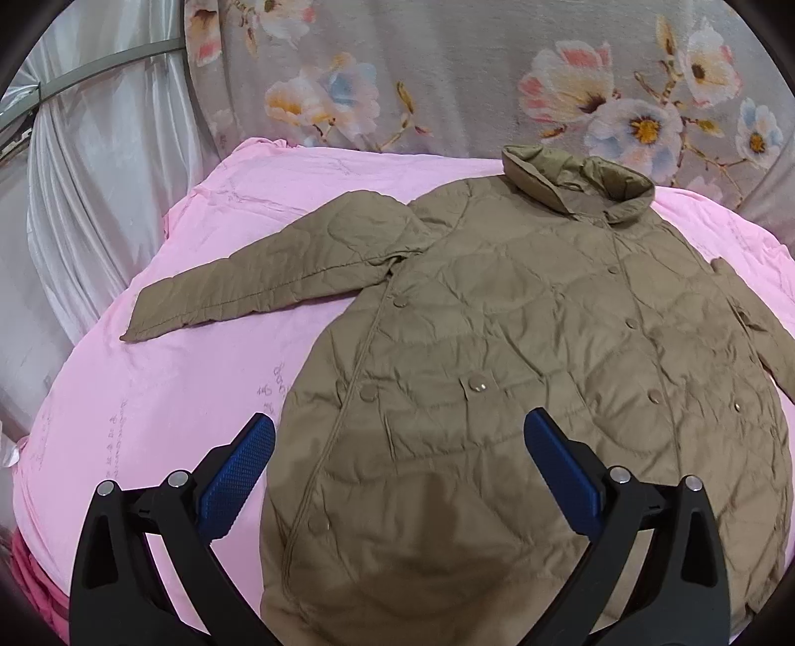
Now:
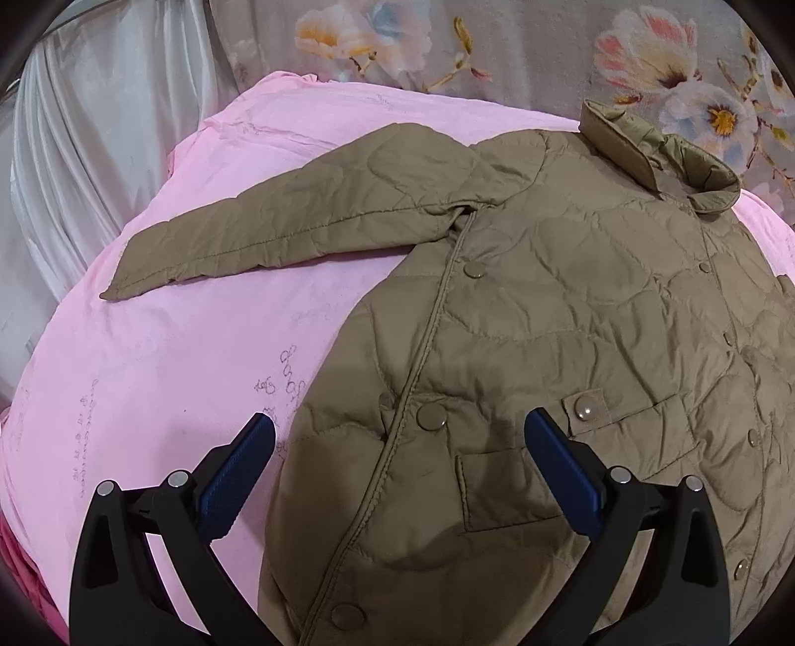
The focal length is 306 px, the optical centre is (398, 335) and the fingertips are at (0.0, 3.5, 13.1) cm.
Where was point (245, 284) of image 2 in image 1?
[243, 324]
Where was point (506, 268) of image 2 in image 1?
[422, 297]
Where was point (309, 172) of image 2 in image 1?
[285, 236]
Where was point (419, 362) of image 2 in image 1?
[360, 361]
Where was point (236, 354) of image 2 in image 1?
[242, 372]
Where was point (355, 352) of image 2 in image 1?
[321, 360]
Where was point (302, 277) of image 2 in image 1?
[286, 317]
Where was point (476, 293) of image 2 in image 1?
[399, 316]
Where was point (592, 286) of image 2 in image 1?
[488, 301]
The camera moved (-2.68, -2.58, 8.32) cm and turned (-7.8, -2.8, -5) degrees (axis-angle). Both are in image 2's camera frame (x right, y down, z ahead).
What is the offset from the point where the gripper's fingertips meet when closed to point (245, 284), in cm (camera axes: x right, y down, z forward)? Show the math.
Match in image 1: (243, 324)
Lens distortion: too large to triangulate
Depth ≈ 21.2 cm
Right of the camera ≈ -11.8 cm
Down from the camera ≈ -4.0 cm
From the fingertips = (right, down, depth) − fingertips = (-11.8, -4.0, 21.2) − (0.0, 3.5, 13.1) = (-11.8, -7.5, 8.1) cm
Between the fingers? no
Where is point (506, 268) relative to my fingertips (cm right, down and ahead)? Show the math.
Match in image 1: (422, 297)
Lens distortion: too large to triangulate
Depth ≈ 17.1 cm
Right of the camera ≈ 6.4 cm
Down from the camera ≈ -4.0 cm
From the fingertips = (right, down, depth) − fingertips = (6.4, -4.0, 17.1) − (0.0, 3.5, 13.1) = (6.4, -7.5, 4.0) cm
Between the fingers? no
